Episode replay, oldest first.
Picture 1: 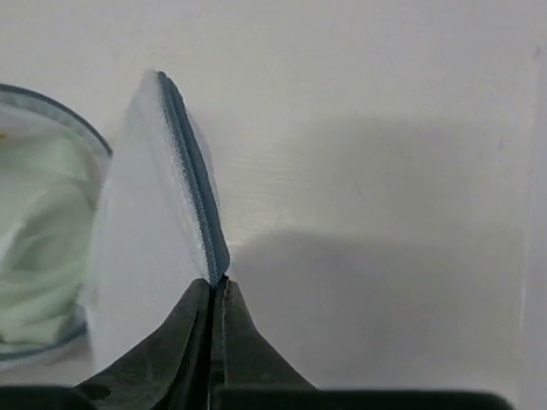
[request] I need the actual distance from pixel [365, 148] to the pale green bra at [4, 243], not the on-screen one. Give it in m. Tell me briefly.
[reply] About 0.233 metres, straight-line.
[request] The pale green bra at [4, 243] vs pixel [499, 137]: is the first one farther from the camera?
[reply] no
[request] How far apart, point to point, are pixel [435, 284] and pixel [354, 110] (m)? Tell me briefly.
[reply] 0.128 metres
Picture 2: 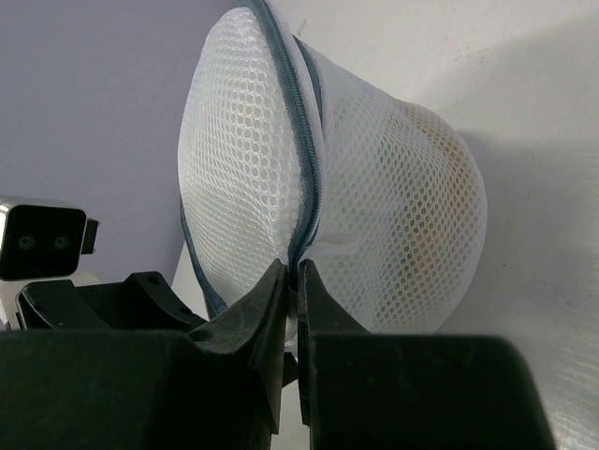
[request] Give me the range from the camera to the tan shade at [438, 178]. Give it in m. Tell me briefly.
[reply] Roughly 0.168 metres from the viewpoint.
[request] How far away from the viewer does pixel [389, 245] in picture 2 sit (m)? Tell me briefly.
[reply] Looks like 0.158 metres.
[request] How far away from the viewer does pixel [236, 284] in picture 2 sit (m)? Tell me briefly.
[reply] Maybe 0.177 metres.
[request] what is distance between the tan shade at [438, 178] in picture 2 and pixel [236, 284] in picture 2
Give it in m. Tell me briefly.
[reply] ~0.107 metres
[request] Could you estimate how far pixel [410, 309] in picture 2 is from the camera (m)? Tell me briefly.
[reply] 0.175 metres from the camera.
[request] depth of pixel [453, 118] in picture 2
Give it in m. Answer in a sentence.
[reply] The camera is 0.258 metres from pixel [453, 118] in picture 2.
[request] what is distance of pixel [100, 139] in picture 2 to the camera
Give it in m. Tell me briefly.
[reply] About 0.651 metres from the camera.
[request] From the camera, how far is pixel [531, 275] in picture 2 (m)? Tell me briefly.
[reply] About 0.188 metres from the camera.
